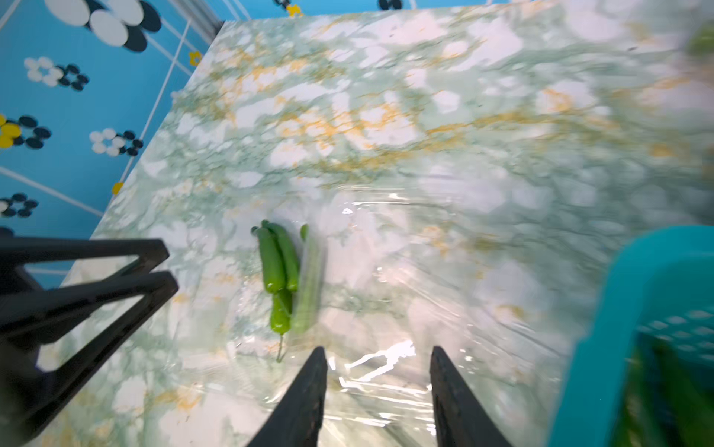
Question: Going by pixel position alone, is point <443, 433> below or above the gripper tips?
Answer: below

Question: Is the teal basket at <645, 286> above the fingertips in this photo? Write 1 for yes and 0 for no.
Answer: 1

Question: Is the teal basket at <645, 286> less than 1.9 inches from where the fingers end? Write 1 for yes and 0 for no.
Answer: 0

